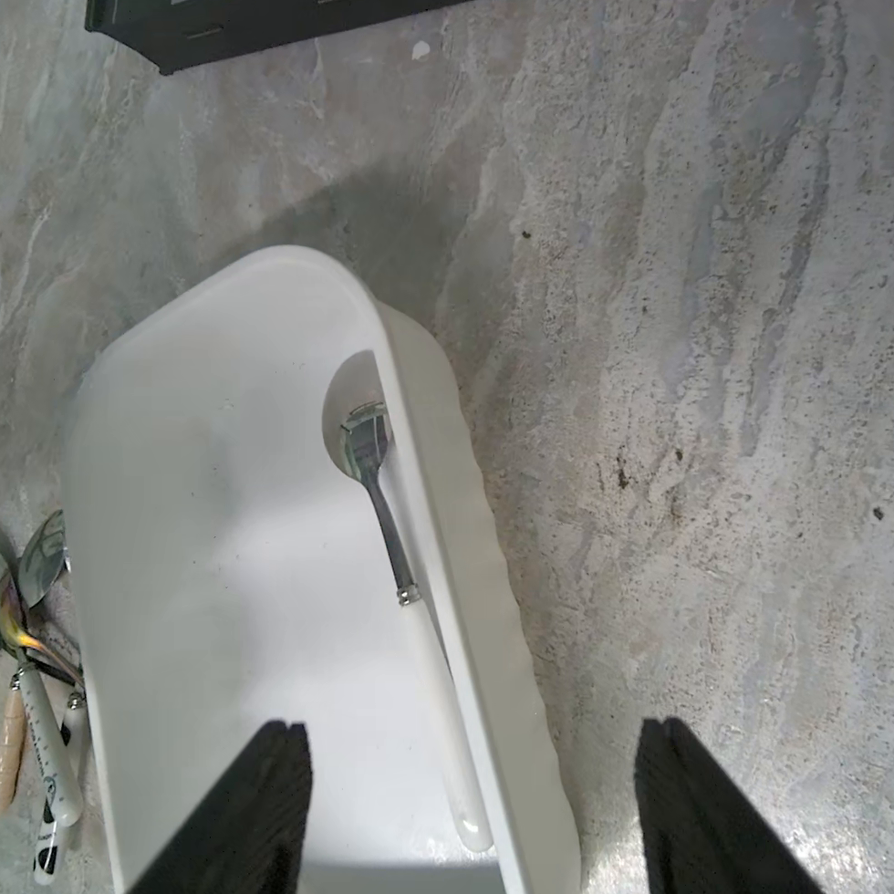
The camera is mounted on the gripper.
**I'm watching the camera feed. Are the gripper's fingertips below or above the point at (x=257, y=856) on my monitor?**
above

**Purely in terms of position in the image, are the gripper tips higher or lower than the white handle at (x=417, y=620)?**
lower

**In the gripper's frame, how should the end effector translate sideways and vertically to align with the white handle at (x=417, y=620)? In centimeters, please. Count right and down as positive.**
(-1.6, 8.4)

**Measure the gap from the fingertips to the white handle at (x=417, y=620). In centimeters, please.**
13.9

